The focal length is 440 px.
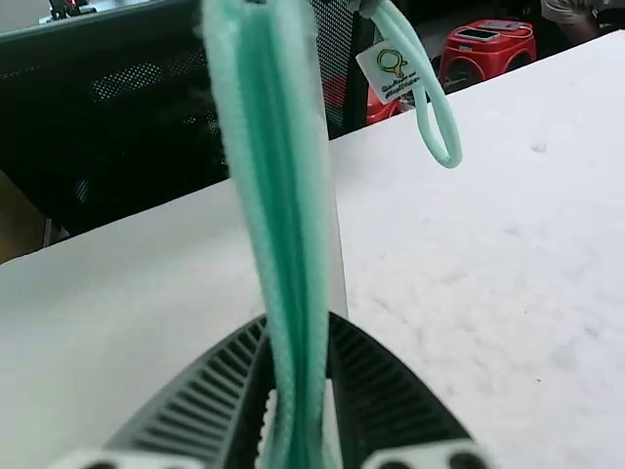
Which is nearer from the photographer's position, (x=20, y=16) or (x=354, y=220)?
(x=354, y=220)

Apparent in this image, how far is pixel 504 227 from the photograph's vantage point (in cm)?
33.4

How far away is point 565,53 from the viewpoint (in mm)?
535

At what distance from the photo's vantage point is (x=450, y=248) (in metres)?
0.327

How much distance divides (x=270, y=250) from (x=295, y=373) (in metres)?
0.033

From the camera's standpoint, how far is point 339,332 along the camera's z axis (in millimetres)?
115

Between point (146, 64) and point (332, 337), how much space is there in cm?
42.2

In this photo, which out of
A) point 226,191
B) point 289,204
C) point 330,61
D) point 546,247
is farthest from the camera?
point 330,61

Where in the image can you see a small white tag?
(391,66)

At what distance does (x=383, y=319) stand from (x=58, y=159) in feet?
1.403

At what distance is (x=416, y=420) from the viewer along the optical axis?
87 millimetres

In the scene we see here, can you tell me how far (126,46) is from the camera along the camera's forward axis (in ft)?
1.367

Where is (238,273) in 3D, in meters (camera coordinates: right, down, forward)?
(-0.060, 0.029, 0.351)

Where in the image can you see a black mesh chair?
(108, 117)

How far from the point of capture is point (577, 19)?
58.82 inches

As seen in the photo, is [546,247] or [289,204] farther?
[546,247]

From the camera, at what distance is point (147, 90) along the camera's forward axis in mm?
470

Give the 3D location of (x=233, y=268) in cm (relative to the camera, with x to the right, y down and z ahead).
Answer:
(-6.5, 2.6, 35.6)

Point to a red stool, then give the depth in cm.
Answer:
(483, 44), 154.6 cm
